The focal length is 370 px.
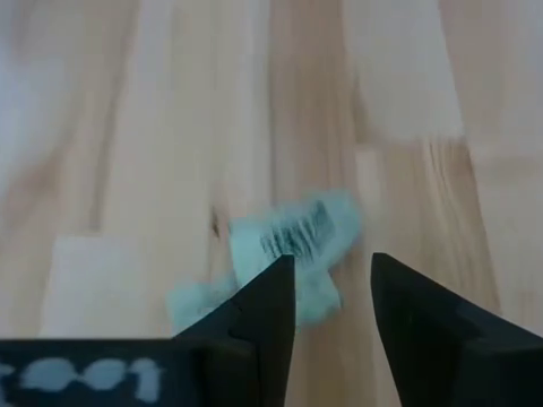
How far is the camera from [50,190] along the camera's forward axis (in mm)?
181

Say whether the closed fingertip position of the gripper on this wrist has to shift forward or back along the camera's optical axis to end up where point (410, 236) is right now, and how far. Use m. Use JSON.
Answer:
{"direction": "forward", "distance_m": 0.023}

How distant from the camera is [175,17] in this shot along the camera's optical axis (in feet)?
0.668

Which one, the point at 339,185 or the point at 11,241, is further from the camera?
the point at 11,241

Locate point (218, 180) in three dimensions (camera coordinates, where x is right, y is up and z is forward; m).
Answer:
(-0.022, 0.010, 0.160)

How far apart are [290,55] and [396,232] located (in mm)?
99

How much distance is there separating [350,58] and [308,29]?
28 mm

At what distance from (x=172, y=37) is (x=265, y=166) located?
0.318 ft

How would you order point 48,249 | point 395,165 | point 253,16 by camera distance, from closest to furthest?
point 395,165 < point 48,249 < point 253,16

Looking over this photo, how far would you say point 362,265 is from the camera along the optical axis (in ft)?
0.434

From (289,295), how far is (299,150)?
0.083 meters

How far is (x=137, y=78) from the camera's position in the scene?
0.194 meters

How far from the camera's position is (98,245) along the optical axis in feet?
0.536

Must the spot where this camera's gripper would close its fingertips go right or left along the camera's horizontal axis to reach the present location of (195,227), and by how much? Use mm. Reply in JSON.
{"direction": "left", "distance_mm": 51}

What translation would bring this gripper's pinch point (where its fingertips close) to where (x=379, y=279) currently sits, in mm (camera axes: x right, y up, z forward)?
(8, 0, -15)

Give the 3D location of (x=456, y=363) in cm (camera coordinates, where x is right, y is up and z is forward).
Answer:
(3.0, -2.6, 5.7)

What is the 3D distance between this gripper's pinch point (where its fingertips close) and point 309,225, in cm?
3.3

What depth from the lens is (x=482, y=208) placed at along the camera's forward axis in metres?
0.128

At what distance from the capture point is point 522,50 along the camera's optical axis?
0.147 m

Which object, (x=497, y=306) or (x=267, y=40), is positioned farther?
(x=267, y=40)

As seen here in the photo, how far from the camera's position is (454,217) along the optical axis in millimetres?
130

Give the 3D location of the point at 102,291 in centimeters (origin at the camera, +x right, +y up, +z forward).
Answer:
(-6.9, -3.6, 15.5)

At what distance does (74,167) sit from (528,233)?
19.6cm

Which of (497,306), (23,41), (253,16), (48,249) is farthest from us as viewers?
(23,41)

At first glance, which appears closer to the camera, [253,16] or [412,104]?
[412,104]

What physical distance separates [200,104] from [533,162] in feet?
0.472

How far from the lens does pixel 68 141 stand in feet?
0.622
